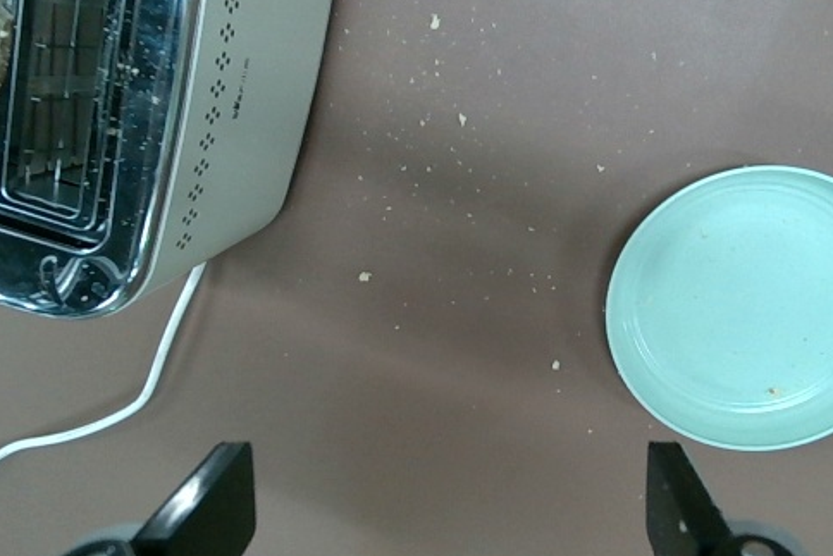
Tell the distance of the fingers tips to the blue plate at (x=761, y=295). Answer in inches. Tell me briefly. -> Distance from the fingertips to the blue plate: 13.5 inches.
